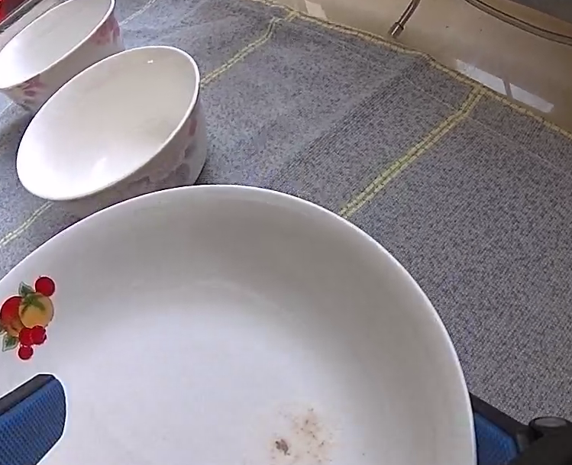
[INFO] measured distance the surface at (185, 306) to the surface at (239, 293): 0.7 in.
[INFO] depth at the surface at (58, 295): 6.6 in.
[INFO] camera-nearest of the surface at (365, 74) and the surface at (185, 306): The surface at (185, 306).
[INFO] nearest to cam (the surface at (569, 209)|the surface at (46, 24)): The surface at (569, 209).
[INFO] 3D dist the surface at (131, 19) to the surface at (569, 209): 14.8 in.
[INFO] range to the surface at (131, 19): 17.7 in.
